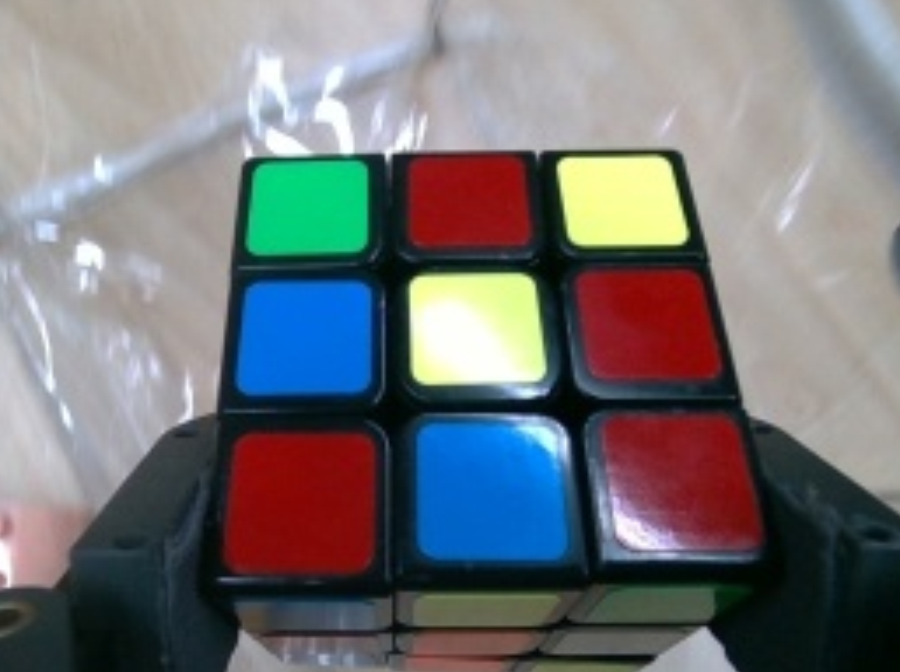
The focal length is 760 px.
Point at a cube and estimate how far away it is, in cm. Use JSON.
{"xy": [478, 362], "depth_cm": 8.4}
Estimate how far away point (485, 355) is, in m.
0.084
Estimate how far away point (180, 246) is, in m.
0.277
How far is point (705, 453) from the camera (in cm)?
7.8
